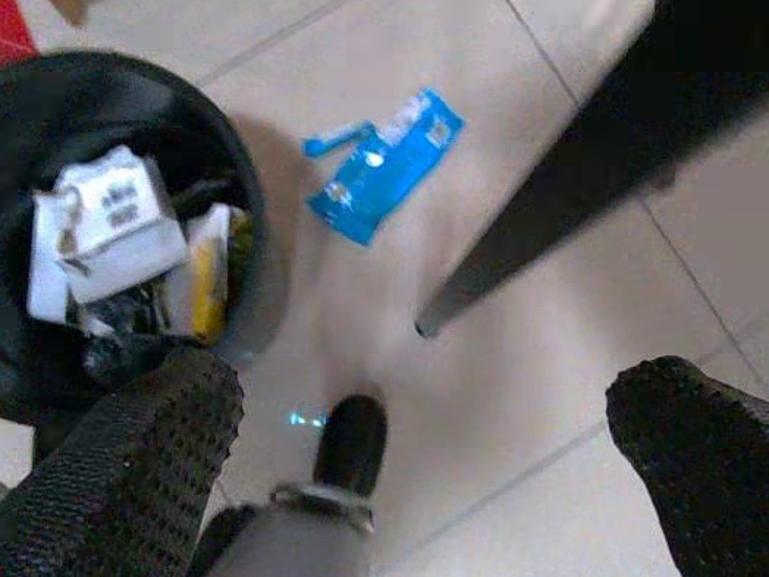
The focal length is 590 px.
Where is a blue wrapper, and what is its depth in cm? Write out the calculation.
Pixel: (382, 162)
Edge pixels: (318, 215), (429, 88)
Span in pixels = sqrt((429 - 318)^2 + (215 - 88)^2) = 169 px
Physical span ≈ 18.1 cm
Depth = focal length * physical span / span in pixels = 590 * 18.1 / 169 = 63.2 cm
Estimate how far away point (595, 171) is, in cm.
13.1
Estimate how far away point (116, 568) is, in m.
0.065
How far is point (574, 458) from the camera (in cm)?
63.5
